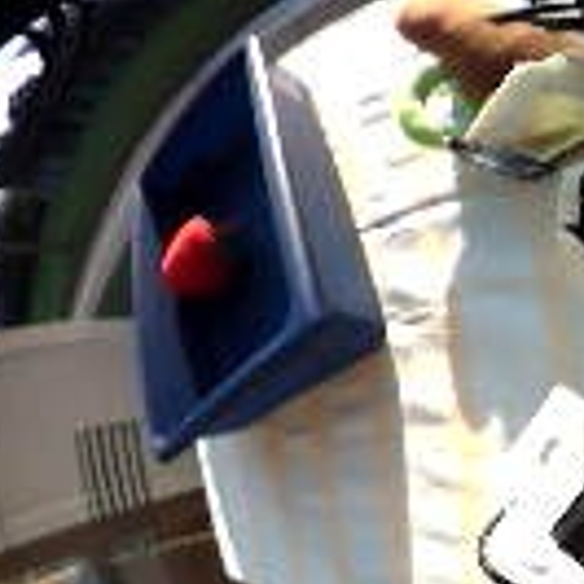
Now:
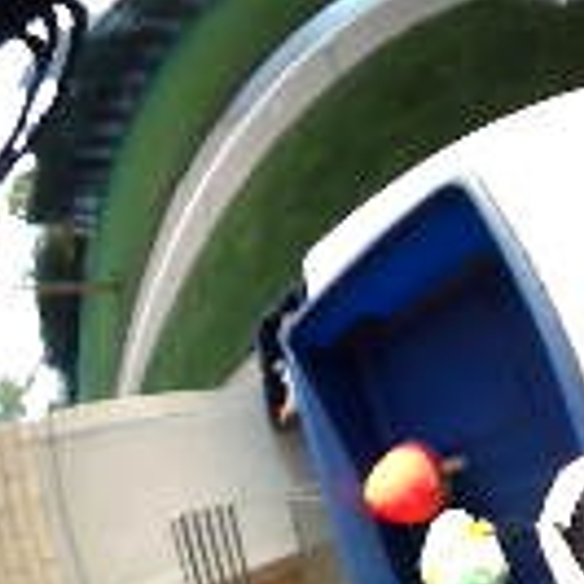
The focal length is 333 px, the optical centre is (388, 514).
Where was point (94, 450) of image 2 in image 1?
[15, 372]
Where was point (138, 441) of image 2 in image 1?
[56, 365]
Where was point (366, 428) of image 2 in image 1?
hidden
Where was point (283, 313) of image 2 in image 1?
hidden
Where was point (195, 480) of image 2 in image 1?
[106, 405]
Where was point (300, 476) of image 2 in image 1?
hidden
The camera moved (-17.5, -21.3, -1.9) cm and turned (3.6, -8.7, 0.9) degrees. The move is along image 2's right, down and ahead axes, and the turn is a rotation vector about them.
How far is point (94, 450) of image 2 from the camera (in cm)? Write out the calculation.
In image 1: (15, 372)
Lens distortion: too large to triangulate
Depth by eye ≈ 96.9 cm
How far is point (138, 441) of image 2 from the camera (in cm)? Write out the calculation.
In image 1: (56, 365)
Lens distortion: too large to triangulate
Depth by eye ≈ 108.9 cm
